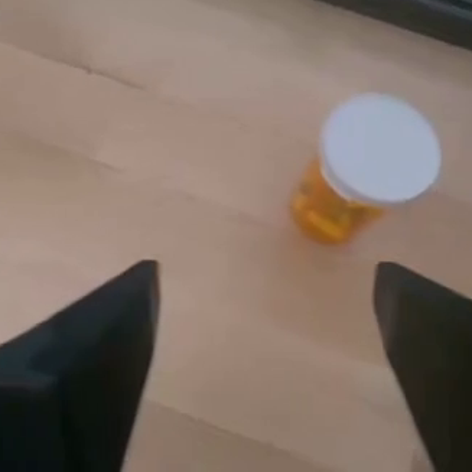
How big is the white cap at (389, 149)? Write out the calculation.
Real size: about 4.7 cm
Opposite edges: (321, 149), (439, 149)
Apparent size = 439 - 321 = 118 px
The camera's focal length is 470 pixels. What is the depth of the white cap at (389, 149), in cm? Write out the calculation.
Depth = focal length * real size / apparent size = 470 * 4.7 / 118 = 18.7 cm
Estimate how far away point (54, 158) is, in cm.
23.1
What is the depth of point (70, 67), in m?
0.251
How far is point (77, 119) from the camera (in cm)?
24.0
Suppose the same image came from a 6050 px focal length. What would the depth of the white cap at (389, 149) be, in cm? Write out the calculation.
Depth = focal length * real size / apparent size = 6050 * 4.7 / 118 = 241.0 cm
